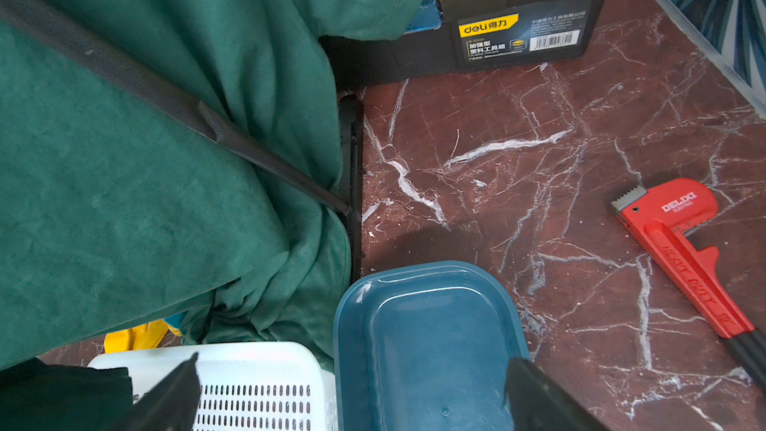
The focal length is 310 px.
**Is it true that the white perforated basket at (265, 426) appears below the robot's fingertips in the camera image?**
Yes.

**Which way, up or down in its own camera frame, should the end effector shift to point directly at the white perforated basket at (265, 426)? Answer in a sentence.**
That's a move down.

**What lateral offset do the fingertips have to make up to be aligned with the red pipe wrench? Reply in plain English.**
25.5 cm right to line up with the red pipe wrench.

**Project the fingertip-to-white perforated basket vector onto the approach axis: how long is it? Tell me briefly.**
About 13.9 cm along the axis.

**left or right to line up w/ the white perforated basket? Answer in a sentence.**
That's left.

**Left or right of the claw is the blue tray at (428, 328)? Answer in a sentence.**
It's right for the blue tray.

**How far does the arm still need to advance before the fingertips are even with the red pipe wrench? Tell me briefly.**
Roughly 16.6 cm ahead of the tips.

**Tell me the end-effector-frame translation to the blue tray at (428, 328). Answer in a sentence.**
In the tool frame, the offset from the fingertips to the blue tray at (428, 328) is 7.9 cm right, 17.0 cm down and 17.2 cm forward.

